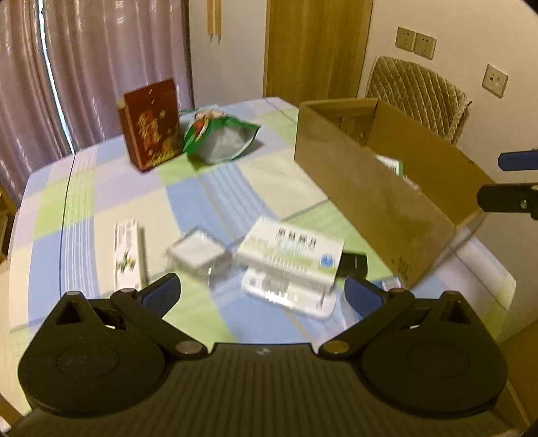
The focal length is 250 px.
> Estimate the green foil pouch's real width, not how big it looks in the image. Measure in cm. Tell me briefly.
About 12.2 cm.
> I'm trying to tell which is farther from the camera, the narrow white carton located at (125,253) or the red carton located at (151,124). Tell me briefly.
The red carton is more distant.
> Give me the range from the camera to the green foil pouch. Measure in cm. Tell me briefly.
44.1 cm, roughly.
> Please estimate how far the red carton located at (151,124) lies from the checked tablecloth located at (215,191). Measure in cm. Tell me briefly.
approx 17.0 cm
